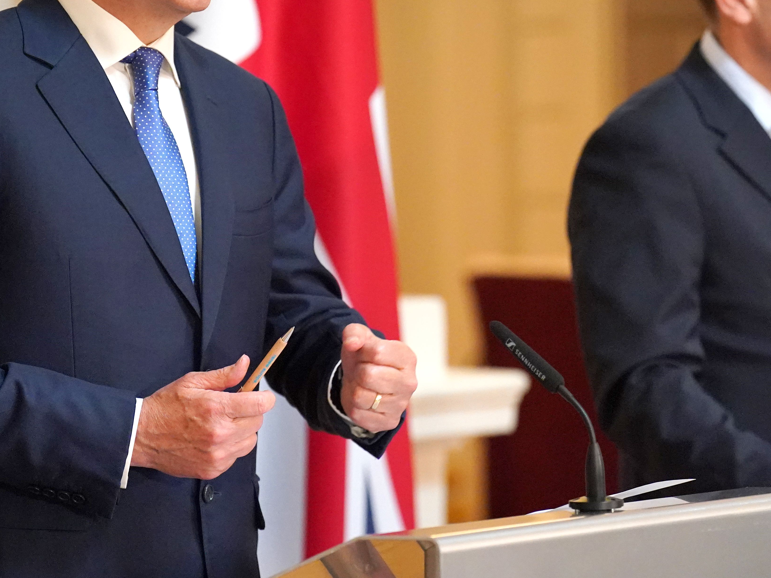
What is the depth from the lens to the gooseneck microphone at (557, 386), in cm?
286.9
